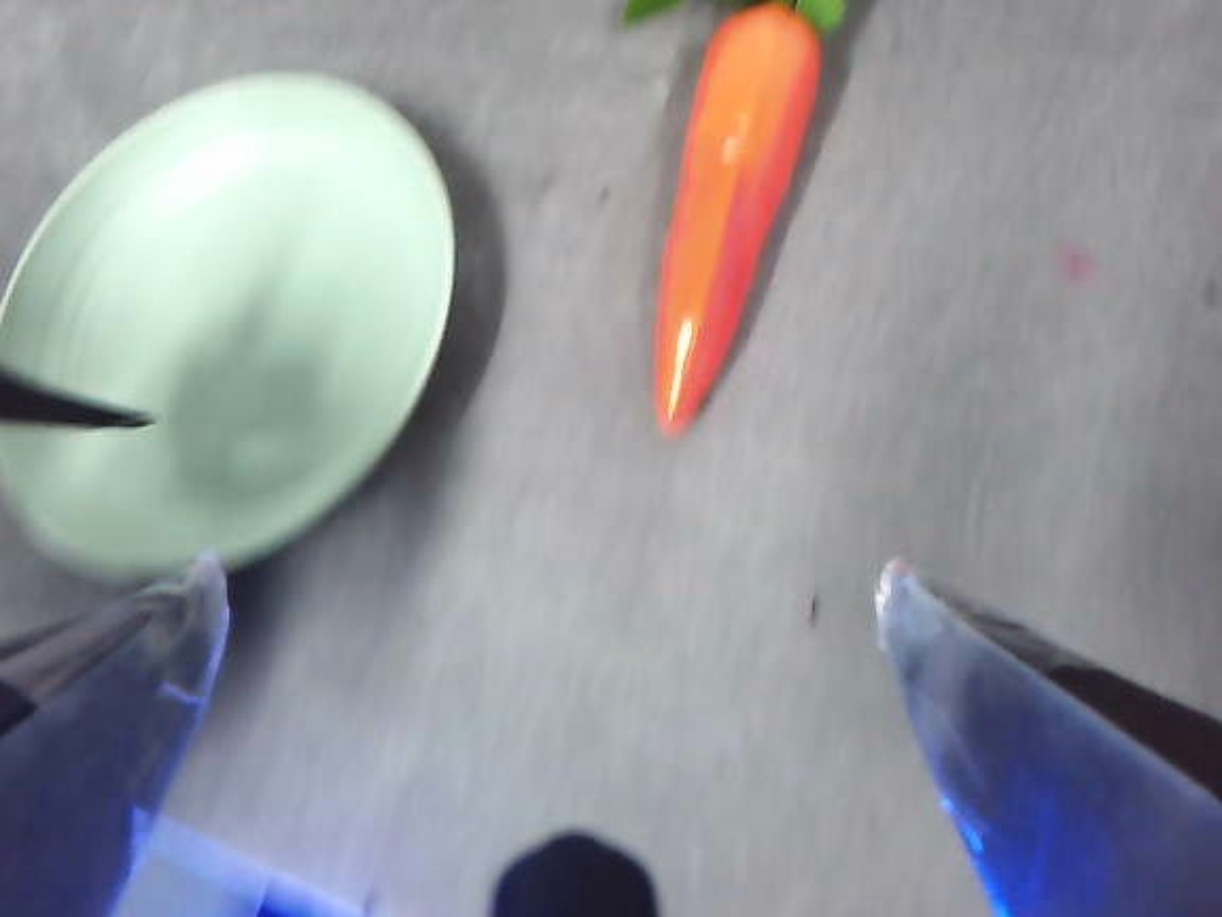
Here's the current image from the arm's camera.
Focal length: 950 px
(1) Determine whether the plate is wider than 15 centimetres. (Y/N)
Solution: Y
(2) Need depth of the plate from the camera. Answer in centimetres. Roughly is fine. Write numbers in words.
Solution: thirty-nine centimetres
(3) What depth does the camera see the carrot at? Answer in centimetres. Roughly is fine. Write numbers in words.
Solution: thirty-one centimetres
